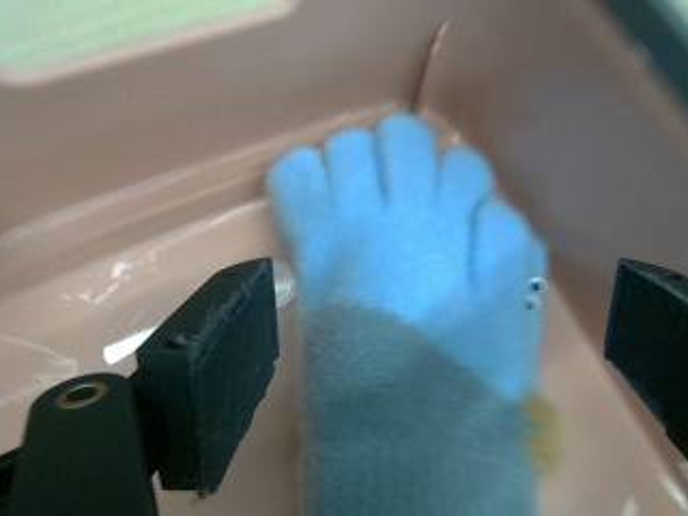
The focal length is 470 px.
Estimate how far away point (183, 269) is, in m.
0.16
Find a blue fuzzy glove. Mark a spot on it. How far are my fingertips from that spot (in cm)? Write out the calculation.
Where the fingertips would meet: at (444, 284), depth ≈ 11.2 cm
Blue fuzzy glove: at (420, 254), depth ≈ 13.5 cm
Ahead = object depth - fingertip depth = 13.5 - 11.2 = 2.3 cm
Right of the fingertips ≈ -0.5 cm
Down from the fingertips ≈ -0.7 cm
Distance = sqrt(ahead^2 + right^2 + down^2) = sqrt(2.3^2 + (-0.5)^2 + (-0.7)^2) = 2.5 cm
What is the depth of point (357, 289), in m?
0.13
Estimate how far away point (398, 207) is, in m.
0.14
